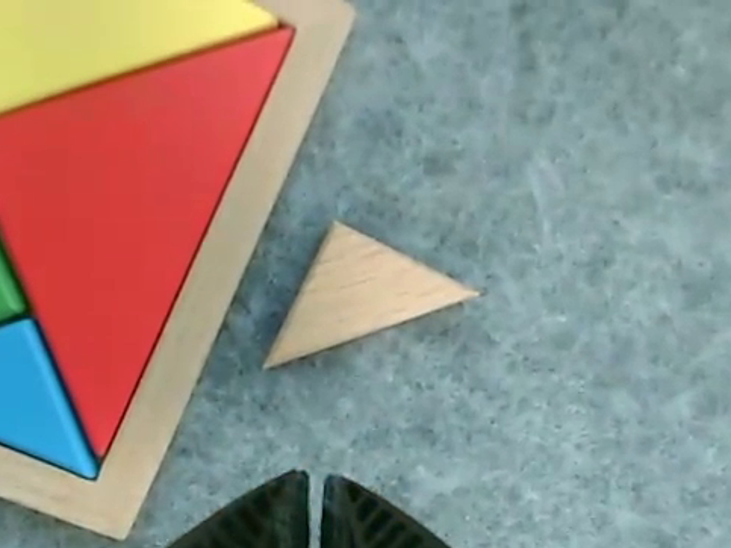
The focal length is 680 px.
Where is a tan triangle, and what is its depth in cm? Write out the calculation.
Location: (363, 288)
Edge pixels: (334, 224), (372, 332)
Apparent size = sqrt((372 - 334)^2 + (332 - 224)^2) = 114 px
Real size ≈ 2.4 cm
Depth = focal length * real size / apparent size = 680 * 2.4 / 114 = 14.3 cm
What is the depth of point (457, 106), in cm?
15.0
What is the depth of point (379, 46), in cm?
14.8
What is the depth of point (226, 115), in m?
0.137
